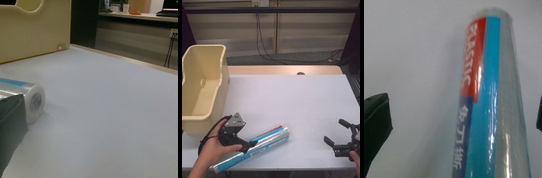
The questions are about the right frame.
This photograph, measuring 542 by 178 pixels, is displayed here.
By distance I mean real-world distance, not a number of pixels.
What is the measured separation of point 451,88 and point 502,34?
0.268 ft

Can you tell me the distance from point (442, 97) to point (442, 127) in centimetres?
3.6

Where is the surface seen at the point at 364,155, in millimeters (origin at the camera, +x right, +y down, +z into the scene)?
(-38, 28, 67)

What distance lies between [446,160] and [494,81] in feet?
0.288

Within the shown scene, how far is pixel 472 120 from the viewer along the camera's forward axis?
5.03 inches

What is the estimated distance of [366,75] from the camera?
0.190 metres

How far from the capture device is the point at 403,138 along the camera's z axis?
6.33 inches

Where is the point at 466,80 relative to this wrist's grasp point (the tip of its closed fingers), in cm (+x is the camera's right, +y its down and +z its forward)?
(0.6, -1.5, 3.6)

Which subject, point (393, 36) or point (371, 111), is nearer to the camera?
point (371, 111)

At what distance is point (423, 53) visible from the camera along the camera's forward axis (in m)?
0.216

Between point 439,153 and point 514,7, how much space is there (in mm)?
272

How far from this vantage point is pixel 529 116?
18.8 cm

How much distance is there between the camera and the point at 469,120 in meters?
0.129

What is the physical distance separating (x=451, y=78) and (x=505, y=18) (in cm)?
9.2

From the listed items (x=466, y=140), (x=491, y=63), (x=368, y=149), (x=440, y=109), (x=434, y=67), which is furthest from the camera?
(x=434, y=67)

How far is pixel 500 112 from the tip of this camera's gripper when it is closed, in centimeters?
3.5

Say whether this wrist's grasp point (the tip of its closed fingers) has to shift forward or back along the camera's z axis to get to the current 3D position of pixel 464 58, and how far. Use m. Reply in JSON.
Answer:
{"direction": "forward", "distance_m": 0.051}

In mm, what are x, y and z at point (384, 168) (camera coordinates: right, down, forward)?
(-64, 73, 146)

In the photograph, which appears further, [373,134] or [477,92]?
[477,92]

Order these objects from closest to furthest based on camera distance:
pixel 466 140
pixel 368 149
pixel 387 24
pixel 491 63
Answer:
pixel 368 149 → pixel 466 140 → pixel 491 63 → pixel 387 24

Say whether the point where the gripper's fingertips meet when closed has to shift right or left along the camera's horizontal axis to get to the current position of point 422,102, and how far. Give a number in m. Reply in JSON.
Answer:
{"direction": "left", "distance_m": 0.041}

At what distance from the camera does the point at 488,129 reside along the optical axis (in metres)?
0.120

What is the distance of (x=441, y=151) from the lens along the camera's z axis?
159 mm

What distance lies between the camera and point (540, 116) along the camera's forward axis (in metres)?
0.094

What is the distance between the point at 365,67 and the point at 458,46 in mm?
125

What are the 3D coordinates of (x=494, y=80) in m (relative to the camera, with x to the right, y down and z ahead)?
(0.036, -0.007, 0.139)

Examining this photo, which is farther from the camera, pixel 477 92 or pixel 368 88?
pixel 368 88
